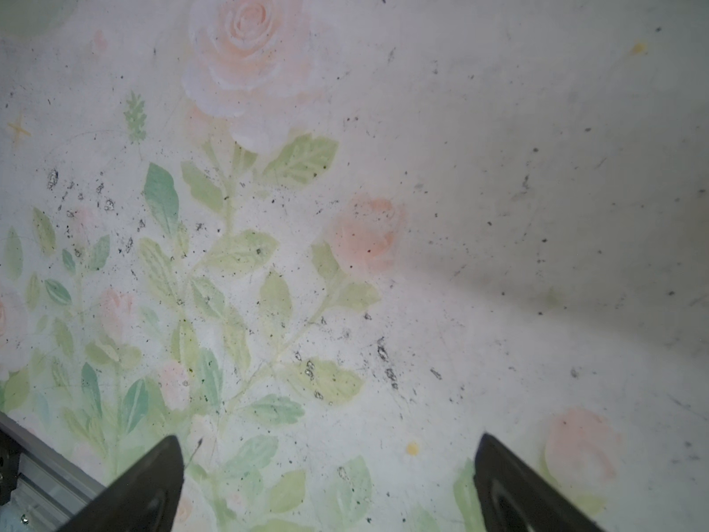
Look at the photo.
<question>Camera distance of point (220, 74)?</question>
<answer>202 millimetres</answer>
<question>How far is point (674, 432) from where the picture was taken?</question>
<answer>158 millimetres</answer>
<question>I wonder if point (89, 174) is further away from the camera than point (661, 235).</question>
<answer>yes</answer>
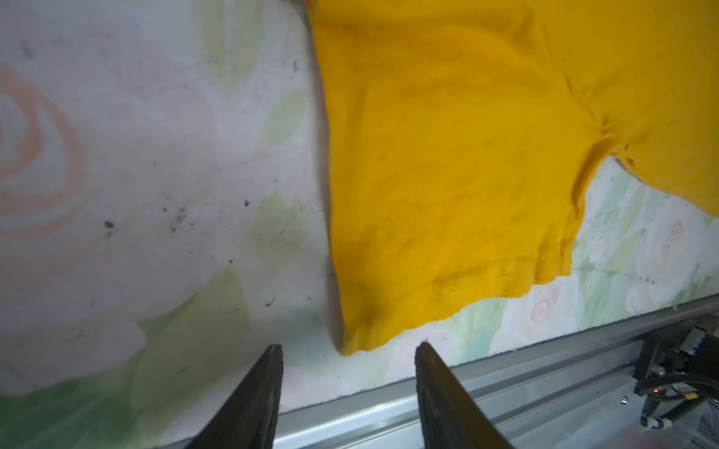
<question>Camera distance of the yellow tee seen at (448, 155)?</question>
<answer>113 millimetres</answer>
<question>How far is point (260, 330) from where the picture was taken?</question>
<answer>100 millimetres</answer>
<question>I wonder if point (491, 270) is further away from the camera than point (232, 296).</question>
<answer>yes</answer>
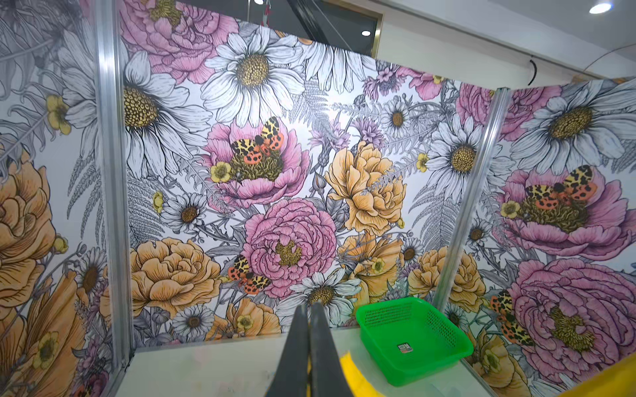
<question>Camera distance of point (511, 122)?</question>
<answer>796 millimetres</answer>
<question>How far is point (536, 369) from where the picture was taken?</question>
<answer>688 millimetres</answer>
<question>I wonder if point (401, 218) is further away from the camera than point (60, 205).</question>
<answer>yes</answer>
